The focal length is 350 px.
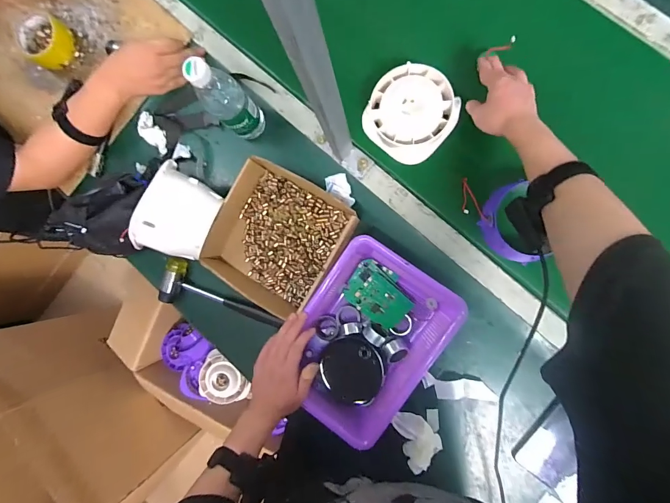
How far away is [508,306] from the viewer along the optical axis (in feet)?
1.784

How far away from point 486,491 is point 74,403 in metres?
0.962

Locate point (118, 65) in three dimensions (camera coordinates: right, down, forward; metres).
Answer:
(-0.357, -0.307, 0.573)

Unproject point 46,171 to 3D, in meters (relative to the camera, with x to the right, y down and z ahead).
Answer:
(-0.534, -0.149, 0.642)

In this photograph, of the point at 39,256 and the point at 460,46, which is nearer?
the point at 460,46

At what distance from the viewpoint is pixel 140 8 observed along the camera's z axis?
0.635m

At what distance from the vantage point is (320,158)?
2.158 feet

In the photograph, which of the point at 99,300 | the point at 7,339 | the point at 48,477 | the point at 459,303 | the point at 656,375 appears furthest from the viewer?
the point at 99,300

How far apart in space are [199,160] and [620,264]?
63.0 cm

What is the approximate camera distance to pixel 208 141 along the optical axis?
640 millimetres

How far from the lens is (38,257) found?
4.238 ft

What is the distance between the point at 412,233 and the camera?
576 millimetres

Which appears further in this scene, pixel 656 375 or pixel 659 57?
pixel 659 57

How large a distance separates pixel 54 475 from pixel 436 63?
1.204 metres

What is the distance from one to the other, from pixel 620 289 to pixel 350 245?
327 millimetres

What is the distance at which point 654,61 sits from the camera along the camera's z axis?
20.92 inches

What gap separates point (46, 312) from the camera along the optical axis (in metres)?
1.399

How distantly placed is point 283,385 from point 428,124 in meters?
0.454

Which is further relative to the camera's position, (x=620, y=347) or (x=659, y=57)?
(x=659, y=57)

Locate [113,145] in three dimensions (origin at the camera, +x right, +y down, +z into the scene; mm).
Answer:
(-426, -204, 667)

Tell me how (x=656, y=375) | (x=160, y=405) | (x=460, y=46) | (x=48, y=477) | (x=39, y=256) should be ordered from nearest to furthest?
(x=656, y=375) < (x=460, y=46) < (x=48, y=477) < (x=160, y=405) < (x=39, y=256)

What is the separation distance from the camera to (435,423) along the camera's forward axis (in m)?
0.561

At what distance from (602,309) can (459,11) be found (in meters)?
0.596
